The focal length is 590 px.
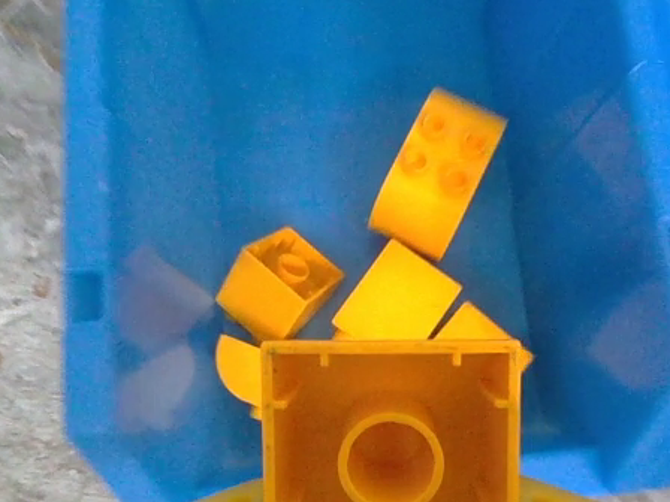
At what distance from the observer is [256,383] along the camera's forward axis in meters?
0.20

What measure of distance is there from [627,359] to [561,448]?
43 millimetres

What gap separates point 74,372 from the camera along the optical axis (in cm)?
13.2

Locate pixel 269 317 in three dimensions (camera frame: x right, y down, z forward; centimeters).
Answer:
(-2.4, 2.5, 22.0)

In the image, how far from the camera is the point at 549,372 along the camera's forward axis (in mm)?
215

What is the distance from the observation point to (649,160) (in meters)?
0.14

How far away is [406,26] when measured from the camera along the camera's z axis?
274 mm

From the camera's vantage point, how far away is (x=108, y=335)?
13.4cm

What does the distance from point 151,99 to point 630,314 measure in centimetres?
15.3

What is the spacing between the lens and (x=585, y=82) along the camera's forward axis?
0.17 metres

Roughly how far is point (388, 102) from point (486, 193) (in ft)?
0.20

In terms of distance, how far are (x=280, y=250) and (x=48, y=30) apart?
156mm

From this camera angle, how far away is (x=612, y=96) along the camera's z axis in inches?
6.20

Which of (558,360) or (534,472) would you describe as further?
(558,360)

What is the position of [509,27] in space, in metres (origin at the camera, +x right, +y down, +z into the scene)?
(0.071, -0.091, 0.239)

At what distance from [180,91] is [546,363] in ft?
0.55

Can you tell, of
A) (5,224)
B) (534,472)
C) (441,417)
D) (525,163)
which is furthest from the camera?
(5,224)

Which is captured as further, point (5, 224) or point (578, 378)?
point (5, 224)

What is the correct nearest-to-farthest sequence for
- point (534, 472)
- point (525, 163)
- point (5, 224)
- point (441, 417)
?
point (441, 417)
point (534, 472)
point (525, 163)
point (5, 224)

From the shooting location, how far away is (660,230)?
13.7 centimetres

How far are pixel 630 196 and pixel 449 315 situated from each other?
9.9 centimetres

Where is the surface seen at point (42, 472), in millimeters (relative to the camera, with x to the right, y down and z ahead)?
(-116, 88, 234)

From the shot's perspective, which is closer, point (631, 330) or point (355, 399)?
point (355, 399)
